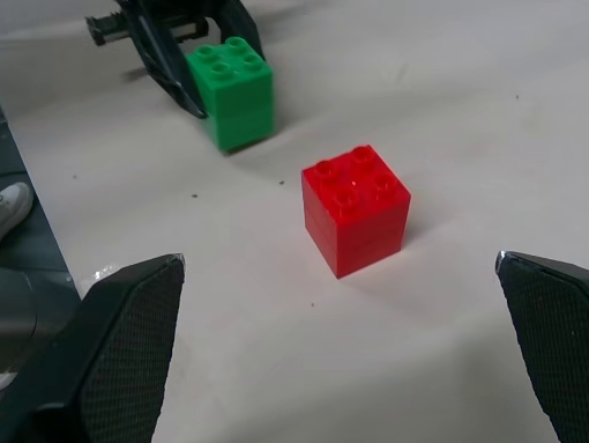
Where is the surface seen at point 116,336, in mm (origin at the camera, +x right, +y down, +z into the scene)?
(-25, 16, 65)

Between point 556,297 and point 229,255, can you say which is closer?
point 556,297

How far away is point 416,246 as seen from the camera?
0.19 meters

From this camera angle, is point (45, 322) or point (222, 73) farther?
point (45, 322)

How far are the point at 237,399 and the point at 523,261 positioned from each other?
0.10 m

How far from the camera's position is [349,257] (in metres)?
0.17

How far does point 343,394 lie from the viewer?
150 millimetres

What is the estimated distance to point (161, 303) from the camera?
8.5cm

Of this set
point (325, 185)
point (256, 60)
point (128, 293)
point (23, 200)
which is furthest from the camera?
point (23, 200)

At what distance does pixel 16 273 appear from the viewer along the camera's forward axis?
1.455 ft

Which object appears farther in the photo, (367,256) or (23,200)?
(23,200)

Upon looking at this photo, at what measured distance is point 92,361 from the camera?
59 mm

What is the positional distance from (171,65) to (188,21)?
1.98 inches

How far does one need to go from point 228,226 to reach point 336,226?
0.06 meters

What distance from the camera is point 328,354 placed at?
0.16 metres

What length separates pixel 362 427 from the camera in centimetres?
14.2

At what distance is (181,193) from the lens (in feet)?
0.70

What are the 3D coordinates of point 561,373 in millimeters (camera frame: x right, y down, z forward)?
(46, 26, 77)

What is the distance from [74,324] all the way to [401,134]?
0.19 meters

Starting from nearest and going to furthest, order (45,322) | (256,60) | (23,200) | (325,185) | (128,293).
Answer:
(128,293) < (325,185) < (256,60) < (45,322) < (23,200)

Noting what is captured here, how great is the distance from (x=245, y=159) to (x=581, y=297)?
17.2 cm

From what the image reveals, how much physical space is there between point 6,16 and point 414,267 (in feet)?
1.11

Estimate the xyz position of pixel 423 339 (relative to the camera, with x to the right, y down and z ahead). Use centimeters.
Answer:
(4.5, 4.1, 15.9)
